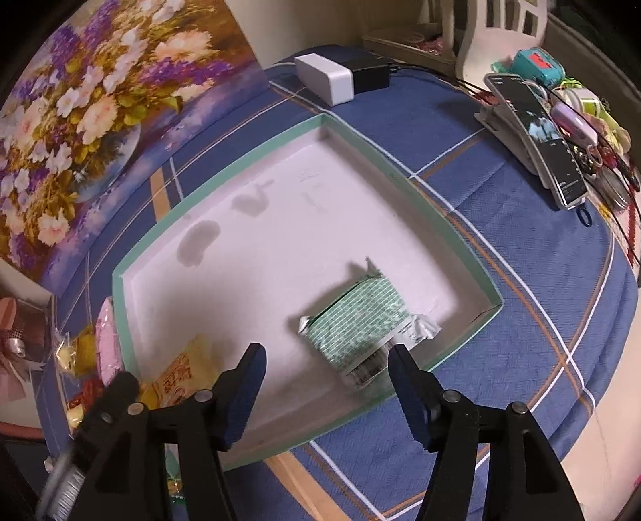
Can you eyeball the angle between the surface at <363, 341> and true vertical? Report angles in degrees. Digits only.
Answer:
82
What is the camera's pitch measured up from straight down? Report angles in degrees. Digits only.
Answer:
25
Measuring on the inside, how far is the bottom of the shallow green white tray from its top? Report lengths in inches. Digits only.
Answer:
0.9
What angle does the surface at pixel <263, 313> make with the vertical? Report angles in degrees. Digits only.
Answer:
89
